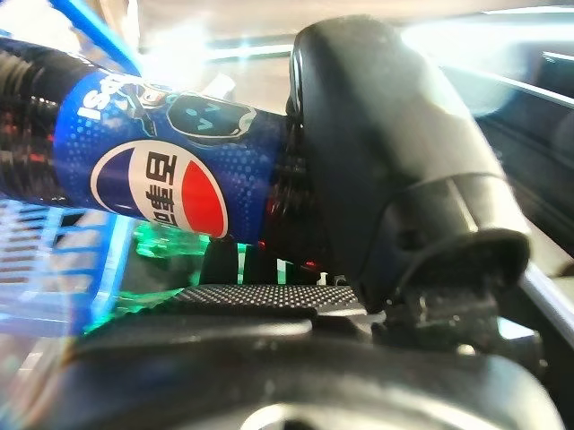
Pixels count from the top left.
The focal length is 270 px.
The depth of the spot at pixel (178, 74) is 1.16 meters.
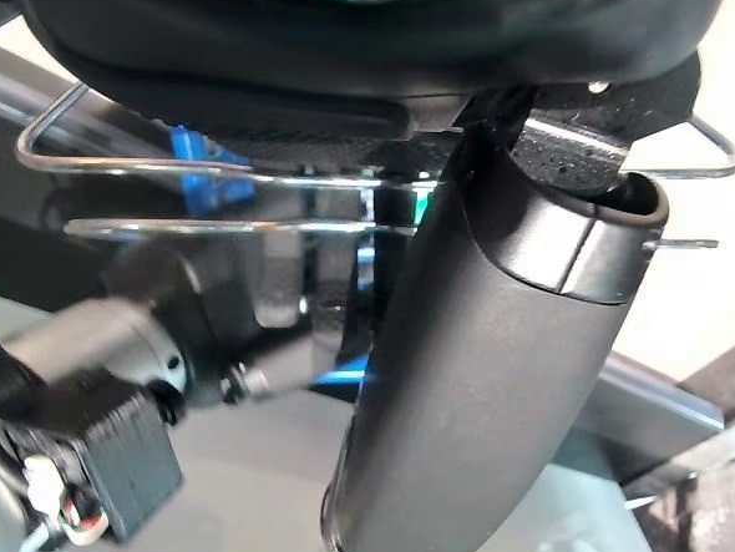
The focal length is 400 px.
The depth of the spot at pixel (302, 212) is 0.15 meters.
